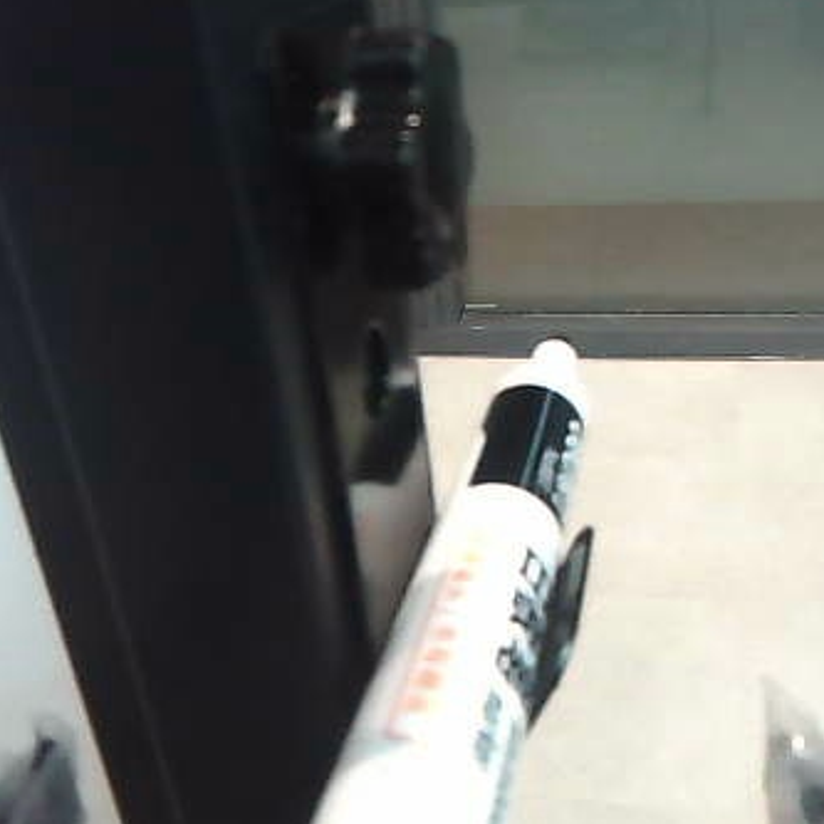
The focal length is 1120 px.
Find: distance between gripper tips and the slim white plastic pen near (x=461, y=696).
6 millimeters
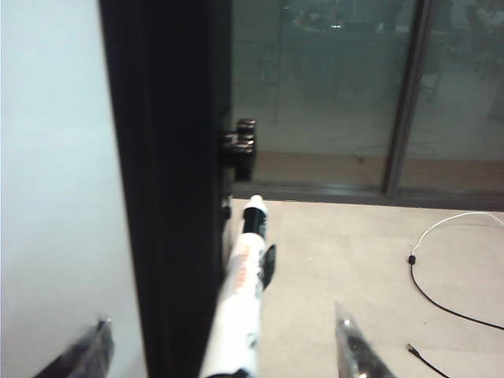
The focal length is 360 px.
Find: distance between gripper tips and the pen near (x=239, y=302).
20 millimeters
